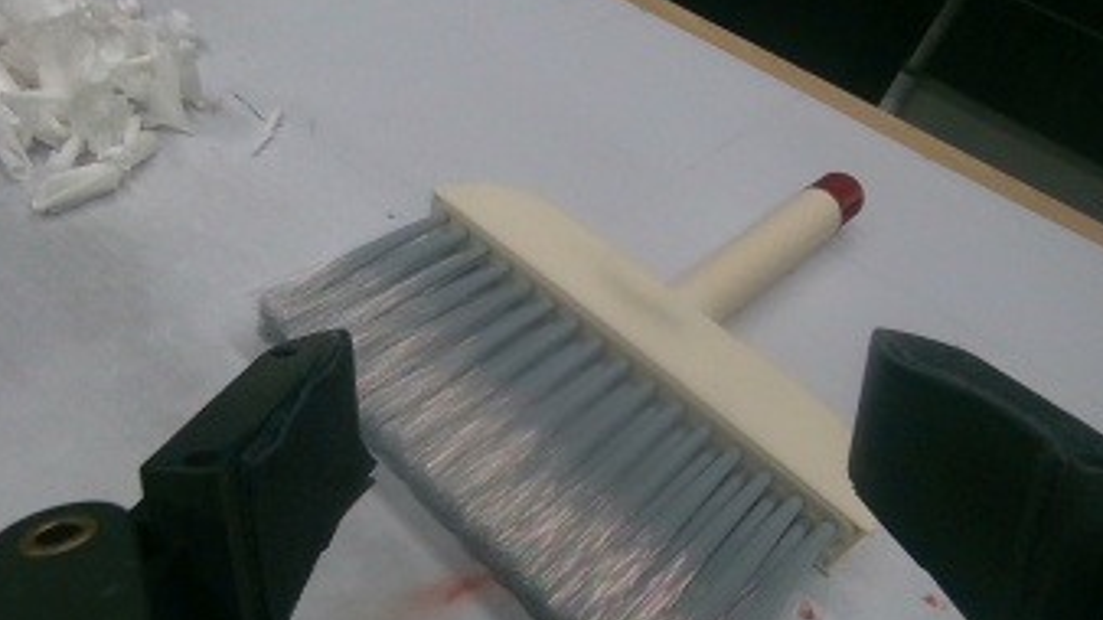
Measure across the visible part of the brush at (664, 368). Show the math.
True size ≈ 15.3 cm
Edges: (486, 183), (841, 552)
Size in pixels = √((841 − 486)² + (552 − 183)²) = 512 px
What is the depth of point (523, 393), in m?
0.189
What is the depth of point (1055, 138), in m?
1.365
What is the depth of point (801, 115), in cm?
39.9
